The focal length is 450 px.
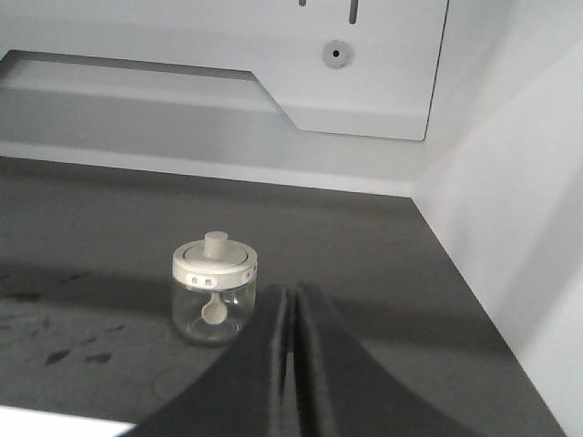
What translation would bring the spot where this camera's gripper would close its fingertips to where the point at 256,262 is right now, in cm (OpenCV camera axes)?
(-3.4, 2.6, 31.3)

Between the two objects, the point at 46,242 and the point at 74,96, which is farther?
the point at 74,96

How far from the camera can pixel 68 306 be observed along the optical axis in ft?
1.565

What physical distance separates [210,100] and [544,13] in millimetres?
642

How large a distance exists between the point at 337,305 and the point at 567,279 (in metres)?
0.235

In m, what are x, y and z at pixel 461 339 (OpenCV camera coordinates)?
(0.178, 0.142, 0.478)

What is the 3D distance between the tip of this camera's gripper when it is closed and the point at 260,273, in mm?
475

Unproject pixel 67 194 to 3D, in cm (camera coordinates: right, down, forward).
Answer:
(-40.7, -1.9, 82.4)

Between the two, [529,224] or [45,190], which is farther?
[45,190]

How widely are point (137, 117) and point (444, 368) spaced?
0.809 m

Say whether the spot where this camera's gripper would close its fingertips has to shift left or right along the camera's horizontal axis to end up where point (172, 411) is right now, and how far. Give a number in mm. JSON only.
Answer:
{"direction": "left", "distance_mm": 17}

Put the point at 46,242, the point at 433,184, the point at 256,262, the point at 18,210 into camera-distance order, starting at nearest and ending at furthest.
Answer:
the point at 256,262, the point at 46,242, the point at 18,210, the point at 433,184

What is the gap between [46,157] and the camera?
1033 mm

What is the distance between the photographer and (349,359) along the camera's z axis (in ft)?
0.268

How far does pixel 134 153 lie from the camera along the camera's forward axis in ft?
3.316

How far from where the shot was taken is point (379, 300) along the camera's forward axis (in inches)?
21.52

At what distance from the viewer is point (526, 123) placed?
497mm

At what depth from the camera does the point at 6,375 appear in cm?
37.0

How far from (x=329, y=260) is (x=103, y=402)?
14.22 inches

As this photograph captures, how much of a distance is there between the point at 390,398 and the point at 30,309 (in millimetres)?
491

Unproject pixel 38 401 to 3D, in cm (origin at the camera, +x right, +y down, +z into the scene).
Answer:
(-19.3, 15.1, 34.7)

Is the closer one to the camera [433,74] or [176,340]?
[176,340]

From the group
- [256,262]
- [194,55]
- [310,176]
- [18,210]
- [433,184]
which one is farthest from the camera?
[310,176]

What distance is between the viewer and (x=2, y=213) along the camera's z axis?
2.325ft

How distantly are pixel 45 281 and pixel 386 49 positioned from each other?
0.704 metres

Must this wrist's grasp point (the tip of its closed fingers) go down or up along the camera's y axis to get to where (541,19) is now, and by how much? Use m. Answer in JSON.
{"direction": "up", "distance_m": 0.231}

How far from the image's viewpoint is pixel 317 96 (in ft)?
3.001
